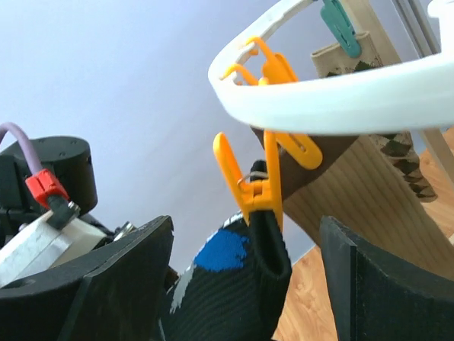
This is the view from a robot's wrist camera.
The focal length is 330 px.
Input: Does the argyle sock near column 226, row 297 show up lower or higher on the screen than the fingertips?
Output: Lower.
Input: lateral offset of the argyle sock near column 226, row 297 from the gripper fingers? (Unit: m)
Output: 0.012 m to the left.
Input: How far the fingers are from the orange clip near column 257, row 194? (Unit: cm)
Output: 3.1 cm.
